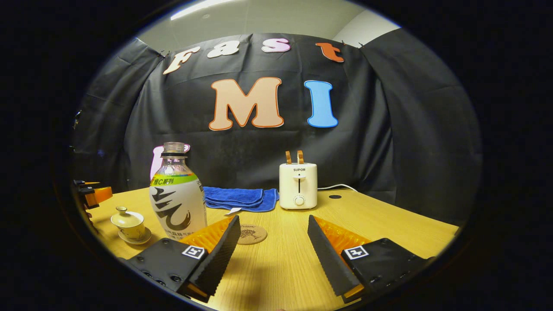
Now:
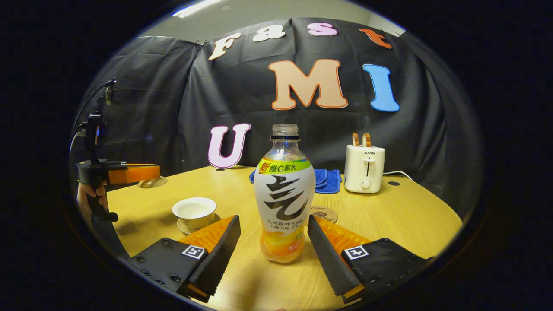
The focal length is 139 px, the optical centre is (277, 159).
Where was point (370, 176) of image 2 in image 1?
[302, 192]
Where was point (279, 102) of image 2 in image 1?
[216, 122]
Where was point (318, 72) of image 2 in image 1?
[257, 91]
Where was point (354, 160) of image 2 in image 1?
[285, 177]
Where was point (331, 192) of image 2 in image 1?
[265, 211]
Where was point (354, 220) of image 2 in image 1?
[286, 238]
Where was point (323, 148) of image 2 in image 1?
[261, 168]
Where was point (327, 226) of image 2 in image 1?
on the gripper
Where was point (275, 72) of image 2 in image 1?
[216, 91]
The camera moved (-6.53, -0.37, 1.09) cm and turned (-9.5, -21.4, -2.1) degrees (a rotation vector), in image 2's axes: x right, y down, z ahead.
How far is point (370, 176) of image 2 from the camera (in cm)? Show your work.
Match in image 1: (302, 192)
Lens distortion: too large to triangulate
Estimated depth ≈ 38.5 cm
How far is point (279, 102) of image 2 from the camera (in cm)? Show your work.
Match in image 1: (216, 122)
Lens distortion: too large to triangulate
Estimated depth ≈ 64.6 cm
